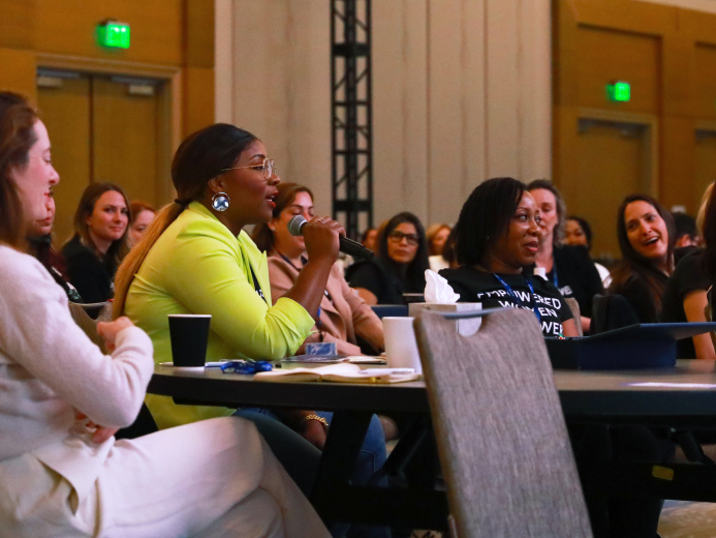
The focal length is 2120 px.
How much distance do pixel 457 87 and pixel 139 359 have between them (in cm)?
1780

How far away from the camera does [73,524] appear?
3176 millimetres

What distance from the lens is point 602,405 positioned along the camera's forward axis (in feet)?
9.95

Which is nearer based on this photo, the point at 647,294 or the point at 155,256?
the point at 155,256

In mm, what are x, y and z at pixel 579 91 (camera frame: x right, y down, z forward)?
(2382, -1909, 22805)

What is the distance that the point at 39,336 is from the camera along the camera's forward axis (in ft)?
10.2

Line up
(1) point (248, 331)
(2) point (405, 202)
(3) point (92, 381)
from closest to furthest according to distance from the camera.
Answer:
(3) point (92, 381) → (1) point (248, 331) → (2) point (405, 202)

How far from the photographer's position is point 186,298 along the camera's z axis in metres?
4.56

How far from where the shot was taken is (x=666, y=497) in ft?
13.0

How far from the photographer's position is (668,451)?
21.0 feet

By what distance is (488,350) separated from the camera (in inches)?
121

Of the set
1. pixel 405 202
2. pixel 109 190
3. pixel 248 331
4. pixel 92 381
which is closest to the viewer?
pixel 92 381

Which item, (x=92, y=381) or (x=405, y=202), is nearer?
(x=92, y=381)

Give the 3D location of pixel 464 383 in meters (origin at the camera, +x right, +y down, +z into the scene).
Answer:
(0.15, 0.16, 2.93)

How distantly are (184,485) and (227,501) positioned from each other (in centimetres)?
11

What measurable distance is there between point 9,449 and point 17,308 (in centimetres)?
22

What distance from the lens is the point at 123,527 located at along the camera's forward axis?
332cm

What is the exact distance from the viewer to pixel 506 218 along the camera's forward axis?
6.63 metres

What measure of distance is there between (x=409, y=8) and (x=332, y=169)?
2202mm

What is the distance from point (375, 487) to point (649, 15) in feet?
67.1

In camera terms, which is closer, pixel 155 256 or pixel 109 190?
pixel 155 256

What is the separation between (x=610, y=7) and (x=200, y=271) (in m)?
19.0

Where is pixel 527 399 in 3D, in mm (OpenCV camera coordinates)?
(245, 189, 3063)
